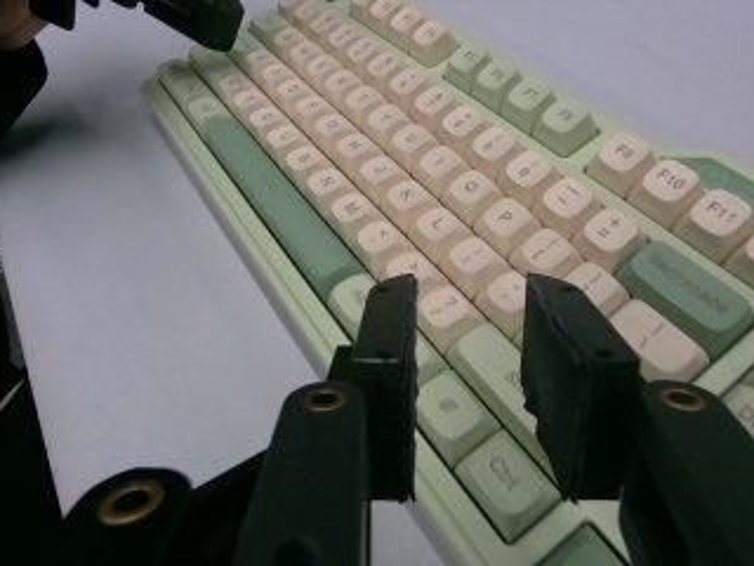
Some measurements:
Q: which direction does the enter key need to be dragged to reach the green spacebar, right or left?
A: left
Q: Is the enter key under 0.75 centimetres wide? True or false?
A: false
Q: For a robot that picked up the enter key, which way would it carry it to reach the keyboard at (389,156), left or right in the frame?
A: left
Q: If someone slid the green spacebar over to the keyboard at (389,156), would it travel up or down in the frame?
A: up
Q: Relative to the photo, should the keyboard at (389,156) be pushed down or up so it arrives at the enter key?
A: down
